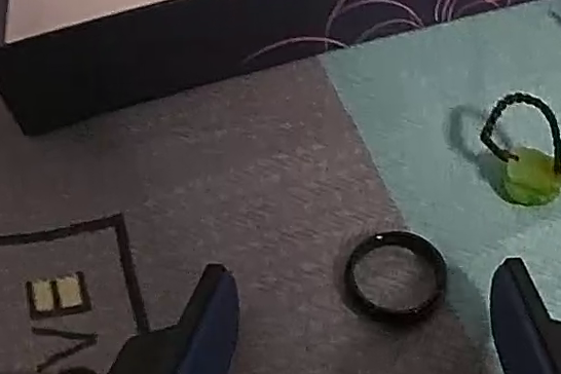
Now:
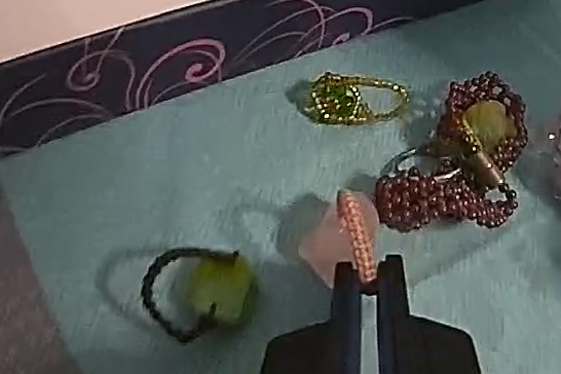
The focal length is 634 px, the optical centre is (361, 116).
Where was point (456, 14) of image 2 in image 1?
out of view
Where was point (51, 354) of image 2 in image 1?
[375, 200]
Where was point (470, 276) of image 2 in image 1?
out of view
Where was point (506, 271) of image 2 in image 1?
out of view
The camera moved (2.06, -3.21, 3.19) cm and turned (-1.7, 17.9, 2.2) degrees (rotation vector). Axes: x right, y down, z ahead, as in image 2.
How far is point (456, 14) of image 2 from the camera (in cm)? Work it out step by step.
In image 1: out of view, so can't triangulate
Estimated depth ≈ 21.1 cm
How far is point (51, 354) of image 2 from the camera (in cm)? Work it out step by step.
In image 1: (375, 200)
Lens distortion: too large to triangulate
Estimated depth ≈ 11.0 cm
